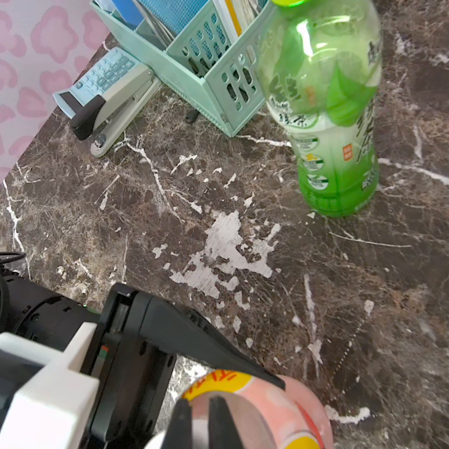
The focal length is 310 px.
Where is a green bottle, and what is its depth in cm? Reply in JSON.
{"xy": [320, 45], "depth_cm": 15.5}
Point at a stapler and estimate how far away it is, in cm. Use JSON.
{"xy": [102, 103], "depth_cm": 46.7}
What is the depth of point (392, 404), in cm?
24.4
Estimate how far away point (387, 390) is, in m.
0.25
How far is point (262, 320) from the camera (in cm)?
31.0
